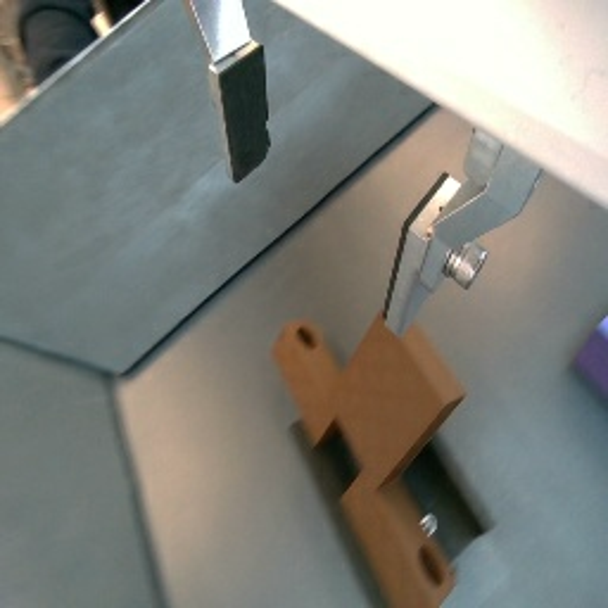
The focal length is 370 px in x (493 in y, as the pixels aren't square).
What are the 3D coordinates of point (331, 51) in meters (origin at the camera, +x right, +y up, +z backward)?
(0.035, 0.194, -0.377)

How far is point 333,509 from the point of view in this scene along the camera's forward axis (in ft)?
0.855

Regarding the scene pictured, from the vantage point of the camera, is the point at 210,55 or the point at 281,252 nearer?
the point at 210,55

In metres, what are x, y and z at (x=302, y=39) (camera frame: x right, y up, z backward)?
(0.006, 0.200, -0.370)

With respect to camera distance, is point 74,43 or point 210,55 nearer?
point 210,55

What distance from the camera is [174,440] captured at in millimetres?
349

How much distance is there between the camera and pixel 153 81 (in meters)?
0.354

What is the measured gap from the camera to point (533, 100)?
0.217 feet

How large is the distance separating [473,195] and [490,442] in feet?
0.756

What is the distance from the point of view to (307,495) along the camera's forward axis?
30.3 cm

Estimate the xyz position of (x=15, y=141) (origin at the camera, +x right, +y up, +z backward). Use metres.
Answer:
(-0.261, 0.113, -0.340)

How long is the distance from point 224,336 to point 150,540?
0.497 ft

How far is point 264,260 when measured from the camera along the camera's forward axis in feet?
1.296

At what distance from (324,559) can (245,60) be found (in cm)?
26.4

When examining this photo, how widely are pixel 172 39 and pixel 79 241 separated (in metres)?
0.172

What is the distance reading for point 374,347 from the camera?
0.808 feet

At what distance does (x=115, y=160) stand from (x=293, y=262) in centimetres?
18.9

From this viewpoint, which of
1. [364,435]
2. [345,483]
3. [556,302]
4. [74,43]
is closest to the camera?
[364,435]

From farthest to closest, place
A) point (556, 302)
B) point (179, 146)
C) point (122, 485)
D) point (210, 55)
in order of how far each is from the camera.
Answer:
point (179, 146), point (122, 485), point (556, 302), point (210, 55)

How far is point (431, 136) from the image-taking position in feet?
1.303

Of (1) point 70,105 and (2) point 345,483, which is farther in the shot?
(1) point 70,105

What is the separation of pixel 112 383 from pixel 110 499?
0.319 feet

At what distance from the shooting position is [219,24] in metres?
0.130
